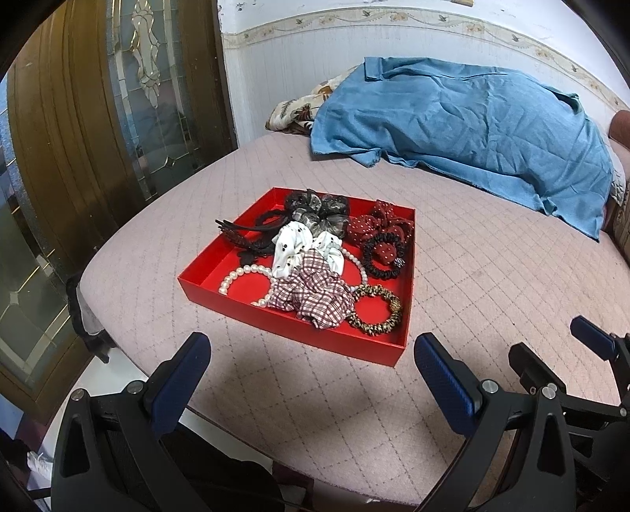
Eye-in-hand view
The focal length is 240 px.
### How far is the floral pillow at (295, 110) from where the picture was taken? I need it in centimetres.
Close to 71 centimetres.

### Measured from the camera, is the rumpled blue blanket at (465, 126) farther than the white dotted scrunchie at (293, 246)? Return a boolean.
true

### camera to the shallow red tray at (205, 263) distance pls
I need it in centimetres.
Depth: 28 centimetres.

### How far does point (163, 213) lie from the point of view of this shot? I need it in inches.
I'd say 18 inches.

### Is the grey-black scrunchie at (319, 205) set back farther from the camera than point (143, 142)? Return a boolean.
false

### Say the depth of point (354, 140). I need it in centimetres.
60 centimetres.

